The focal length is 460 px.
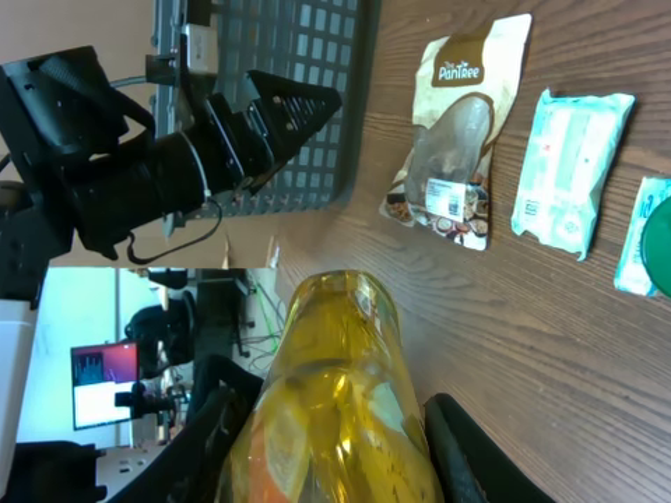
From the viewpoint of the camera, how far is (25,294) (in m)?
0.310

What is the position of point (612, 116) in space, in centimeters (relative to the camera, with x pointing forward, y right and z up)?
(32.5, 20.5, 10.0)

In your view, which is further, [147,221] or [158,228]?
[158,228]

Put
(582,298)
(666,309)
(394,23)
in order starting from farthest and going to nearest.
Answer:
(394,23)
(582,298)
(666,309)

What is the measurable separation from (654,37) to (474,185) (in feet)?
0.605

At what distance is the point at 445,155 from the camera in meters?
0.475

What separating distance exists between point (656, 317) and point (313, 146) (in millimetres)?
469

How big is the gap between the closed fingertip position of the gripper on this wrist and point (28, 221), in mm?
281

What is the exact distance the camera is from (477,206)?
0.455 m

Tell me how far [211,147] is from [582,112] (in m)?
0.285

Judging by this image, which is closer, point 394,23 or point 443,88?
point 443,88

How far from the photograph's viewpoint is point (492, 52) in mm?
438

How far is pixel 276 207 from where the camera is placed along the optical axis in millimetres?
665

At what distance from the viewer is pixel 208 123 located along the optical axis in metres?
0.342

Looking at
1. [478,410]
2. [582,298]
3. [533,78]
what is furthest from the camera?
[478,410]

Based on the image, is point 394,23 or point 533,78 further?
point 394,23

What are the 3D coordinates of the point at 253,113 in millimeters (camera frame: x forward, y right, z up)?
(322, -57, 97)

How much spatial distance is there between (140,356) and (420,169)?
106.07 inches

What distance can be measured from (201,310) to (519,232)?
3.450 m

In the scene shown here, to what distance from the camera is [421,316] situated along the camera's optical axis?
56.6 centimetres

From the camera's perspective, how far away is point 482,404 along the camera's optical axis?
1.544ft

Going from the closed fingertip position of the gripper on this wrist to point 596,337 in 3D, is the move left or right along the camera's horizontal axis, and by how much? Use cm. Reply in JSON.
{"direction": "right", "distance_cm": 21.0}

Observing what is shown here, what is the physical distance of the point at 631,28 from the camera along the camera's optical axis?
334mm

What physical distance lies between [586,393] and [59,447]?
0.473 meters

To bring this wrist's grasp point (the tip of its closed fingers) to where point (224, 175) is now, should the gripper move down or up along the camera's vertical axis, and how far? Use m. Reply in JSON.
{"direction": "up", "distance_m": 0.093}

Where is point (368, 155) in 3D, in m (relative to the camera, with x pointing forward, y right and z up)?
(0.677, 0.050, 0.143)

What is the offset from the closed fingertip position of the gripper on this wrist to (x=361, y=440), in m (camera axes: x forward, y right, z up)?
(-0.011, 0.002, -0.001)
